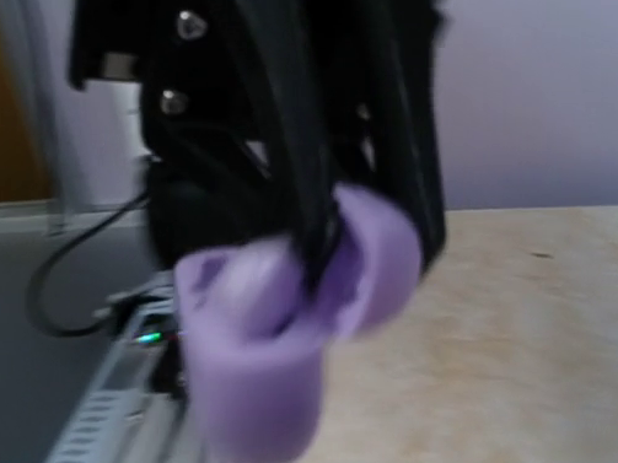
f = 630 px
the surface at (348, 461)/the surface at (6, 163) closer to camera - the surface at (348, 461)
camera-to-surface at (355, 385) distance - 43.9 cm
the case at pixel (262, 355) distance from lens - 8.4 cm
